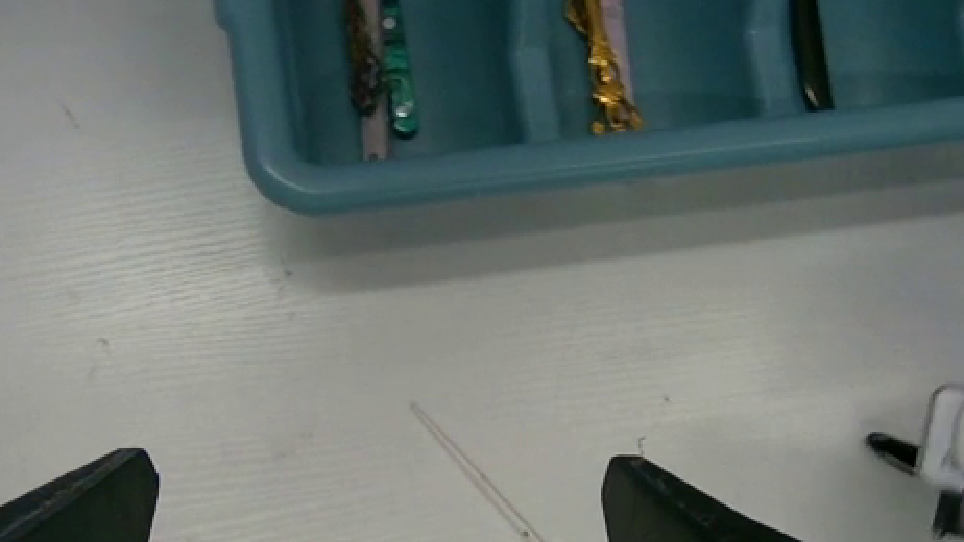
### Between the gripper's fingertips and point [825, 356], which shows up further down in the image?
the gripper's fingertips

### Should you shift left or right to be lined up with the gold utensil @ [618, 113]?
right

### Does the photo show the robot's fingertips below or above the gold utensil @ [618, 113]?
below

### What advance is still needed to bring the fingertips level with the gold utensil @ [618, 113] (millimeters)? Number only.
296

